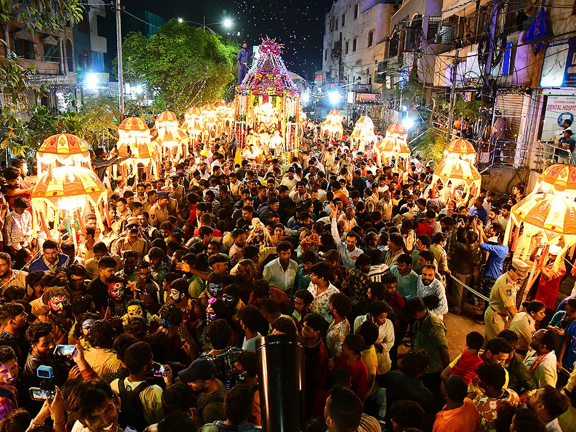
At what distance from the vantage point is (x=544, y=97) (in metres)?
13.4

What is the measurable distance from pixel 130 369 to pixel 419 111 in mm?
20877

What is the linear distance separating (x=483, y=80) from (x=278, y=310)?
43.8 ft

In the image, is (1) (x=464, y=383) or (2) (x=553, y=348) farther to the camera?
(2) (x=553, y=348)

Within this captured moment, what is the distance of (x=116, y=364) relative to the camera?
3.46 meters

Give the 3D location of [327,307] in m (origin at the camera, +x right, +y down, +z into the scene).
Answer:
(0.40, 0.93, 4.57)

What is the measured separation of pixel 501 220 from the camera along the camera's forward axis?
742 cm

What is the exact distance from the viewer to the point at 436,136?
13952 mm

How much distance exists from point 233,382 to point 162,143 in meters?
7.70

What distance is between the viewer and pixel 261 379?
1603 millimetres

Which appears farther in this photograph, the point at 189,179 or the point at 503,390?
the point at 189,179

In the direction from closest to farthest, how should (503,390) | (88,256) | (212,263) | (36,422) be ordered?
(36,422), (503,390), (212,263), (88,256)

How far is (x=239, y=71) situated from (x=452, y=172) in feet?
69.0

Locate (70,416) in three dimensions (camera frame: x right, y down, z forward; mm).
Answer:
(-1284, 1186, 2631)

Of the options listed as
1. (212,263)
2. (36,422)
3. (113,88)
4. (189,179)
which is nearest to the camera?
(36,422)

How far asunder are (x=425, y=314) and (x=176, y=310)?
2.30 m

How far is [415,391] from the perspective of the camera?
3478 millimetres

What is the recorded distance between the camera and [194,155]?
13.5 meters

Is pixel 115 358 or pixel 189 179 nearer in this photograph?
pixel 115 358

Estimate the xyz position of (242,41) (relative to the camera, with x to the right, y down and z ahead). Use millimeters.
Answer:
(-3833, -14492, 37411)

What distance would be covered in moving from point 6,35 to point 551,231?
75.0 feet

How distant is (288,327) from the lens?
3382mm

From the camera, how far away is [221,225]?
7014 mm
